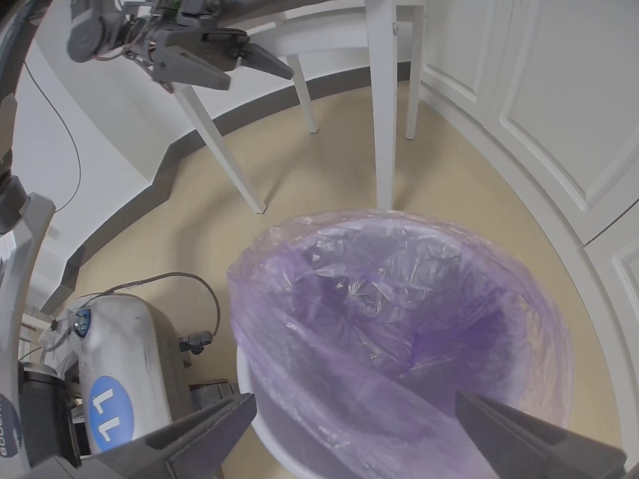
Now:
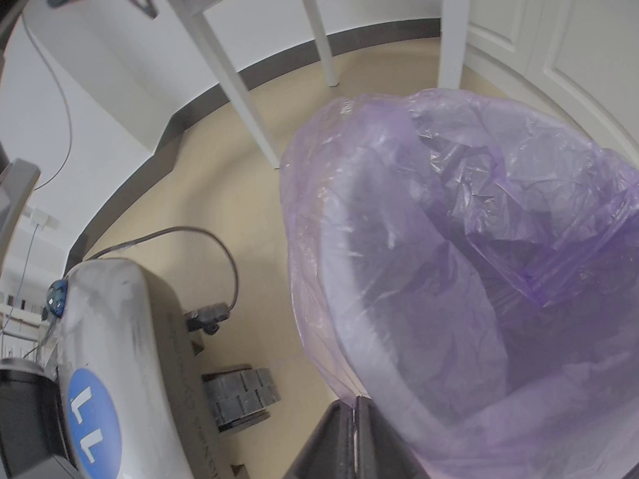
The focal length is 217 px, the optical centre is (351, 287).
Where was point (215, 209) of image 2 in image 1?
[204, 244]
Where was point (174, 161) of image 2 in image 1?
[170, 190]
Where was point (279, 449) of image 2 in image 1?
[247, 450]
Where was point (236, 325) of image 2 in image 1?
[217, 345]
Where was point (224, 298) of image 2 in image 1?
[208, 327]
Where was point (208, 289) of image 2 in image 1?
[196, 315]
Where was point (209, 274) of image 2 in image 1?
[197, 302]
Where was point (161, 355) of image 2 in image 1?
[164, 370]
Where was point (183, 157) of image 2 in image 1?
[178, 188]
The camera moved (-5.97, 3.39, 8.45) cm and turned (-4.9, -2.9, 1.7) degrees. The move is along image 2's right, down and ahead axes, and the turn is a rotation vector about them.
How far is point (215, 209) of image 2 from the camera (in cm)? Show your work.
Same point in image 1: (204, 244)
Lens distortion: too large to triangulate
Estimated depth ≈ 44.8 cm
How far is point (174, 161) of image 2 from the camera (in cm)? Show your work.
Same point in image 1: (170, 190)
Lens distortion: too large to triangulate
Estimated depth ≈ 58.0 cm
